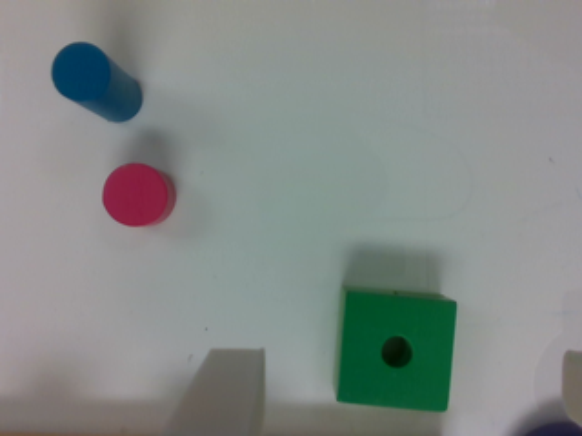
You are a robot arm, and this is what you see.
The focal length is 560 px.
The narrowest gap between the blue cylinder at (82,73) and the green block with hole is 15.5cm.
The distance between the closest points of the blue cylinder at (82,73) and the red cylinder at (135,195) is 2.7cm.
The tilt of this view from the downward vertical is 1 deg.
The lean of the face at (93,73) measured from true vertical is 87 deg.
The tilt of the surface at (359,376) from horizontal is 1 deg.
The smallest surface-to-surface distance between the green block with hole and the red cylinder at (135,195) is 10.6cm.
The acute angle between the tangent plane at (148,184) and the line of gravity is 87 deg.
